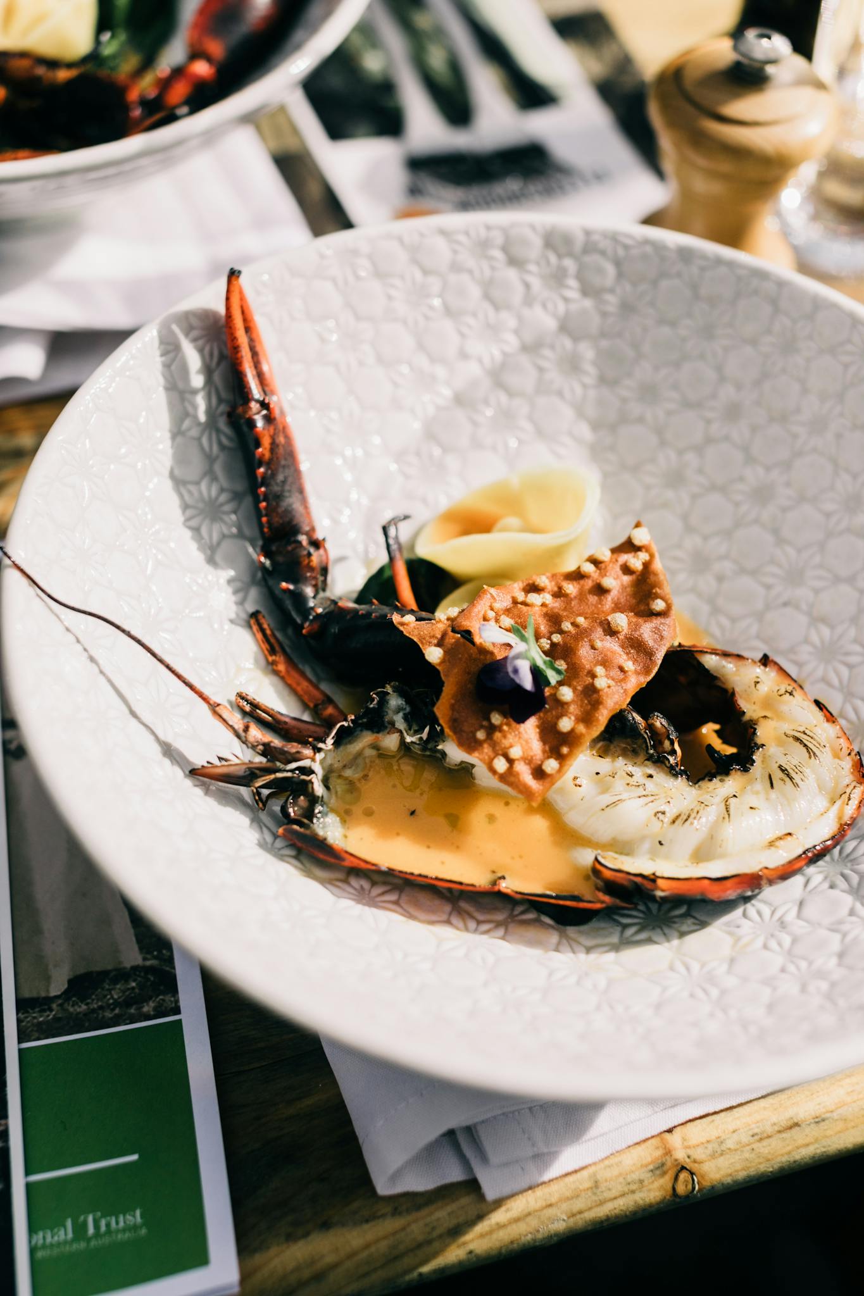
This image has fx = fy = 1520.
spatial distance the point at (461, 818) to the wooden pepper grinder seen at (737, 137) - 11.3 inches.
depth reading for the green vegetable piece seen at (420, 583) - 20.9 inches.
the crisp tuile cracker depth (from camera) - 18.4 inches.
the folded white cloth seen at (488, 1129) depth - 17.5 inches.
